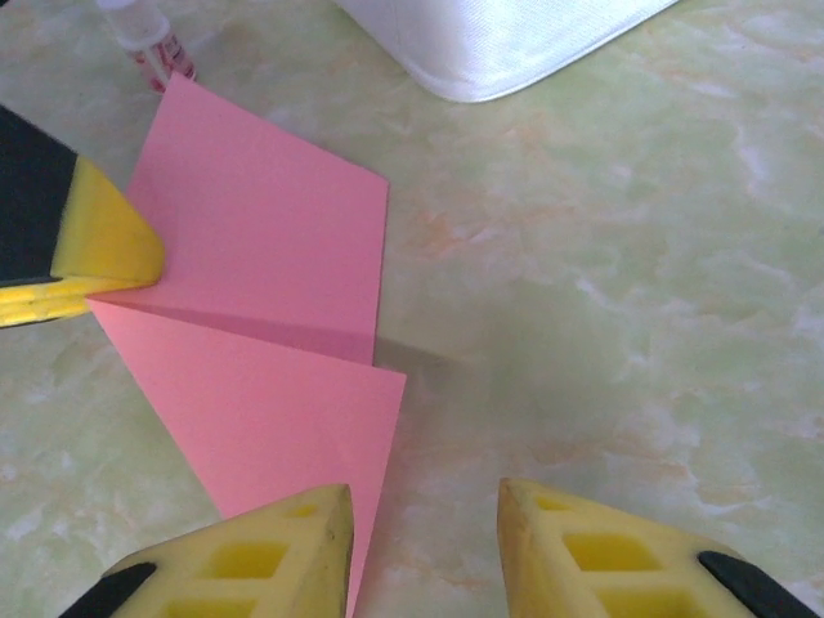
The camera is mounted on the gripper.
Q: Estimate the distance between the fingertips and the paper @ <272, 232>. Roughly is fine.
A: The fingertips are 13 cm from the paper @ <272, 232>.
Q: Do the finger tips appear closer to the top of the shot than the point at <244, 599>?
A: Yes.
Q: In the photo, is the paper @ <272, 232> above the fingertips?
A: Yes.
